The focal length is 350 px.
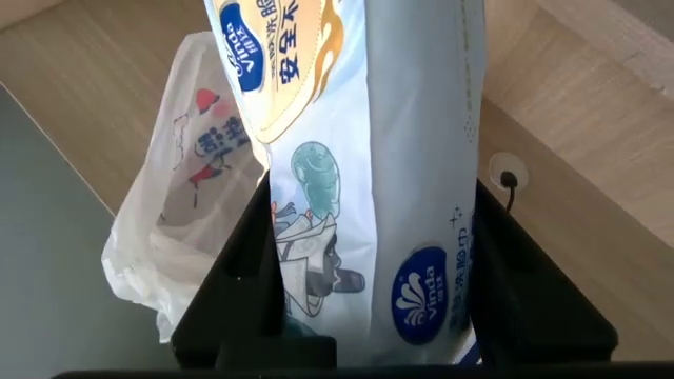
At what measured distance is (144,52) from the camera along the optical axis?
1.429ft

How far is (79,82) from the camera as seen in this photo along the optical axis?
1.338 ft

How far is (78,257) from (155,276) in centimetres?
79.3

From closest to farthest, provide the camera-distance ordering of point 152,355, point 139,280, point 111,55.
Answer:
1. point 139,280
2. point 111,55
3. point 152,355

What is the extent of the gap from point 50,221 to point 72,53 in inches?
28.14

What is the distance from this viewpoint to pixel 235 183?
1.171 ft

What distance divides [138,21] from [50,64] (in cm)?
11.7

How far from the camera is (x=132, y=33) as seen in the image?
44.4 centimetres

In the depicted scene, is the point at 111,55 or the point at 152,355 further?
the point at 152,355

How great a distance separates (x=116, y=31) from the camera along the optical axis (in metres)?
0.44

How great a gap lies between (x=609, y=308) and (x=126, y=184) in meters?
0.58

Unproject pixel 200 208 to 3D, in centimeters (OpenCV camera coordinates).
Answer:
(-13.5, 2.4, 34.5)

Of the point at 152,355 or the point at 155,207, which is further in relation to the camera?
the point at 152,355

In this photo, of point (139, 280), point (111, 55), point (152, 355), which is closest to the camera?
point (139, 280)

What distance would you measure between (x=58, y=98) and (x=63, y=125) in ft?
0.13

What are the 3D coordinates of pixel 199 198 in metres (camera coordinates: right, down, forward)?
(-0.137, 0.014, 0.347)

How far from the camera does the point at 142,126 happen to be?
0.40m

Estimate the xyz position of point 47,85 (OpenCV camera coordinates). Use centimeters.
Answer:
(-33.6, -11.5, 40.1)

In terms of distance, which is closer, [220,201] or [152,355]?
[220,201]

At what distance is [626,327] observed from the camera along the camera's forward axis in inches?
15.77

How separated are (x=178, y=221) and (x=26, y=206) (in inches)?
35.20

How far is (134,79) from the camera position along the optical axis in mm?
419

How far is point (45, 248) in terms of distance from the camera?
35.19 inches
